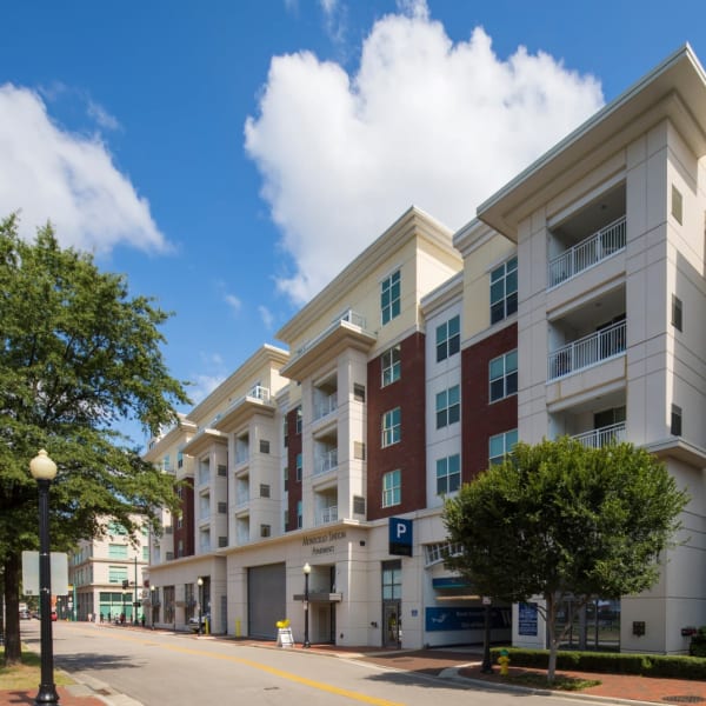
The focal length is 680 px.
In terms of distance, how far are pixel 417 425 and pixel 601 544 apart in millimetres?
17015

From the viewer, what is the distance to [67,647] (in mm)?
35406

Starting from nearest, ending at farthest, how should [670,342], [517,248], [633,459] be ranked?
1. [633,459]
2. [670,342]
3. [517,248]

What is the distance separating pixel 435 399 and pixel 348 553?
9081 mm

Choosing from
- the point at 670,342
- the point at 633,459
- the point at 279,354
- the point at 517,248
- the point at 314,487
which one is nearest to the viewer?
the point at 633,459

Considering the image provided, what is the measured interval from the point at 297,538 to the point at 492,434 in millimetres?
15851

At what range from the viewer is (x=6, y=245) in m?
21.4

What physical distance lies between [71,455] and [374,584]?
19.2 meters

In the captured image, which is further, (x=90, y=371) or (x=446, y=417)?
(x=446, y=417)

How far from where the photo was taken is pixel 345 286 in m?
40.3

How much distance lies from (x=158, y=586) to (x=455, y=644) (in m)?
43.8

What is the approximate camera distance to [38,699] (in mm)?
12703

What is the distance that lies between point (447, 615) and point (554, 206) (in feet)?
62.3

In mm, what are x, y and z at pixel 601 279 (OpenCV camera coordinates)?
(8500, -2512, 23359)

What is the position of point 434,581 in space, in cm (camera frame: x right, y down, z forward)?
(375, 1050, 3139)

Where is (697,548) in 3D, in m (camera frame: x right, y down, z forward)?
(10.82, 6.16, 21.50)

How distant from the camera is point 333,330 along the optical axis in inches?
1439

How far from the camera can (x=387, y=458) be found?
34969 millimetres

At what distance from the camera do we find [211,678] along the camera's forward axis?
20750mm

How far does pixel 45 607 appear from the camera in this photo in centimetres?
1298

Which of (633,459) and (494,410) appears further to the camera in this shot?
(494,410)

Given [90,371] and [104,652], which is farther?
[104,652]

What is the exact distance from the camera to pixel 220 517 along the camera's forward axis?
2131 inches
